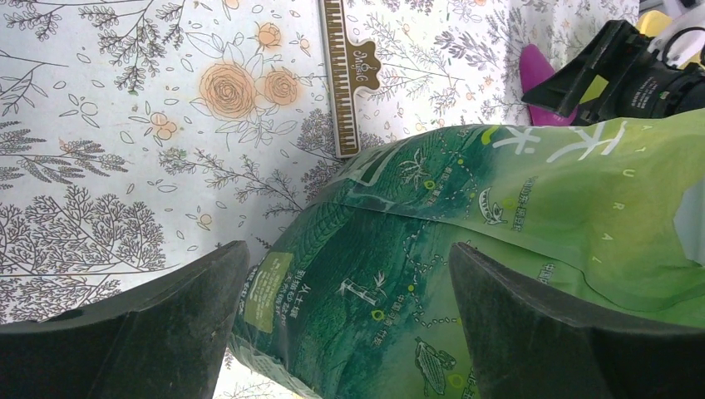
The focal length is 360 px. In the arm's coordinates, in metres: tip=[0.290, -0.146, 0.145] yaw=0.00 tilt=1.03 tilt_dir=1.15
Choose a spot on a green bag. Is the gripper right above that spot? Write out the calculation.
Green bag: pixel (571, 199)
Where the gripper would land: (246, 232)
Gap right in the image ≈ 0.073 m
Gap up in the image ≈ 0.020 m
Image right, in the arm's axes = (cos(yaw), sin(yaw)) = (cos(0.00), sin(0.00)) = (1.000, 0.000)
Image up, in the arm's axes = (-sin(yaw), cos(yaw)) = (0.000, 1.000)
Move = gap right × image right + gap up × image up = 0.073 × (1.000, 0.000) + 0.020 × (0.000, 1.000) = (0.073, 0.020) m
Target = tip + move = (0.290, -0.146) + (0.073, 0.020) = (0.363, -0.126) m
Length of the move = √(0.073² + 0.020²) = 0.076 m
Lined up (within 0.02 m)? 0.076 ≥ 0.02, so no
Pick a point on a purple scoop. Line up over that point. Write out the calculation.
Purple scoop: pixel (537, 70)
Where the gripper would land: (246, 232)
Gap right in the image ≈ 0.363 m
Gap up in the image ≈ 0.195 m
Image right, in the arm's axes = (cos(yaw), sin(yaw)) = (cos(0.00), sin(0.00)) = (1.000, 0.000)
Image up, in the arm's axes = (-sin(yaw), cos(yaw)) = (0.000, 1.000)
Move = gap right × image right + gap up × image up = 0.363 × (1.000, 0.000) + 0.195 × (0.000, 1.000) = (0.363, 0.195) m
Target = tip + move = (0.290, -0.146) + (0.363, 0.195) = (0.653, 0.049) m
Length of the move = √(0.363² + 0.195²) = 0.412 m
Lined up before moving (within 0.02 m)? 0.412 ≥ 0.02, so no
